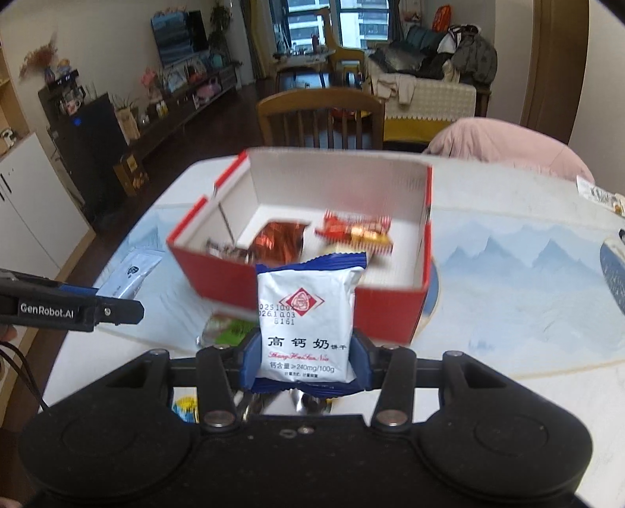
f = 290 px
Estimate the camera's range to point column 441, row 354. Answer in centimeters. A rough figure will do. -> Point column 441, row 354 sits about 29 cm away.
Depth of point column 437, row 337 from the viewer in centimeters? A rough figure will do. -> Point column 437, row 337 sits about 30 cm away.
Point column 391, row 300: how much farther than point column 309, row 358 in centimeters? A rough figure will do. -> Around 11 cm, I think.
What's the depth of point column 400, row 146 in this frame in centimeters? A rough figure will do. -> Approximately 198 cm.
